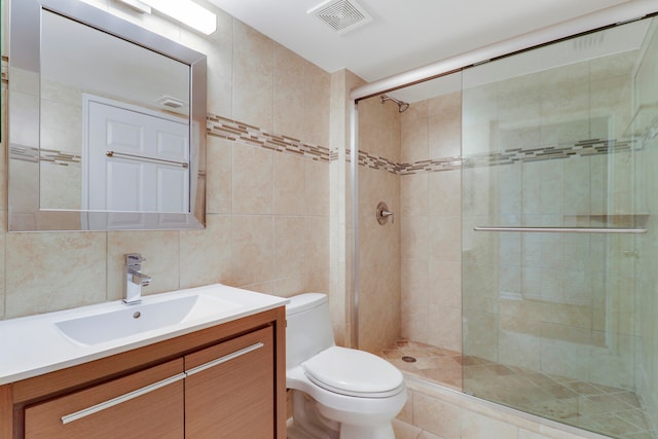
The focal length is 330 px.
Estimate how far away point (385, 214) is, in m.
2.573
